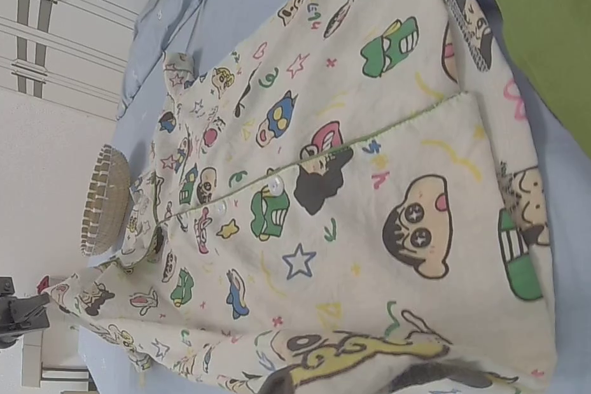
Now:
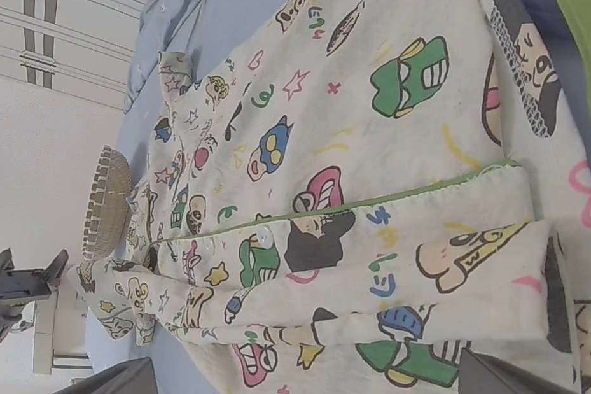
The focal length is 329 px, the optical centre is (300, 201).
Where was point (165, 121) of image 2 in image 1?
[169, 114]
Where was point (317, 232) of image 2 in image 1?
[322, 169]
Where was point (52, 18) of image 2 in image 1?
[45, 27]
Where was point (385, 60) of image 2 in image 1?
[372, 38]
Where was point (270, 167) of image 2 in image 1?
[277, 132]
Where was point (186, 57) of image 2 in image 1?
[187, 57]
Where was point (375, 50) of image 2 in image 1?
[363, 31]
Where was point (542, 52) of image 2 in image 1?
[480, 15]
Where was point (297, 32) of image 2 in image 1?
[297, 24]
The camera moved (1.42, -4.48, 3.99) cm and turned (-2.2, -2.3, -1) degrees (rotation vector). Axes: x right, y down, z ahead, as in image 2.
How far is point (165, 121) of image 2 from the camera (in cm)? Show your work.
In image 1: (169, 114)
Lens distortion: too large to triangulate
Depth ≈ 49.0 cm
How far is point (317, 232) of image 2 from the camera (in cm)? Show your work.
In image 1: (322, 169)
Lens distortion: small
Corrected for the turn = (322, 169) rotated by (2.2, 2.3, 1) degrees = (336, 157)
Parallax in y = 157 - 232 = -75 px
Pixels from centre = 157 - 201 = -44 px
Depth = (focal length * move down - pixels from centre * move ahead) / parallax = (329 * (-4.48) - (-44) * 3.99) / (-75) = (-1473.92 - (-175.56)) / (-75) = -1298.36 / (-75) = 17.3 cm
